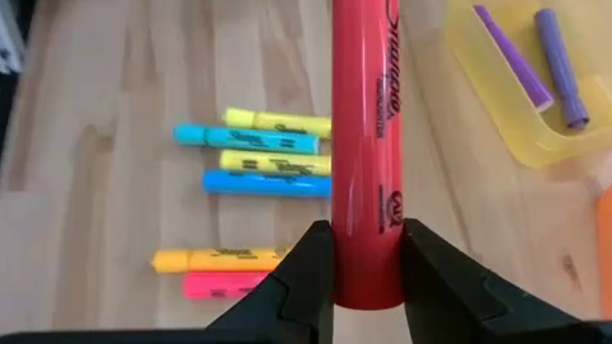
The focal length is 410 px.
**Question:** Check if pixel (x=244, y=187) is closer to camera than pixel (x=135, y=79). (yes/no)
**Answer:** yes

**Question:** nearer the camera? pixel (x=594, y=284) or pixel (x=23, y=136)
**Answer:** pixel (x=594, y=284)

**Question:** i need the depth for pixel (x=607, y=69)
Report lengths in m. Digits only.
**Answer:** 0.345

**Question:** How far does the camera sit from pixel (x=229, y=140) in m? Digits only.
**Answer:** 0.347

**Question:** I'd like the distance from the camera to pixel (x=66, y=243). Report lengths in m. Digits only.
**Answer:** 0.338

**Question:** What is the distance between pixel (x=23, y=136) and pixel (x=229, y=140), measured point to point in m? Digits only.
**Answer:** 0.192

